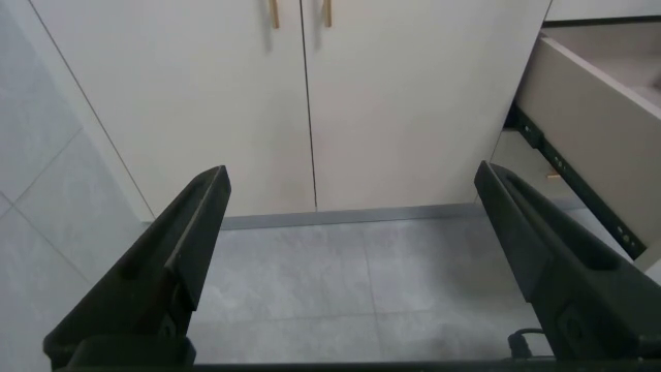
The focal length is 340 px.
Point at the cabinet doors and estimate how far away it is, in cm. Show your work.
Position in the image: (412, 93)
Edges: (309, 104), (508, 104)
Apparent size = 508 - 309 = 199 px
True size: about 41.5 cm
Depth = focal length * true size / apparent size = 340 * 41.5 / 199 = 70.9 cm
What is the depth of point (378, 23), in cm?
56.2
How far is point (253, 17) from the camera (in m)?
0.542
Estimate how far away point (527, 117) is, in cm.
68.0
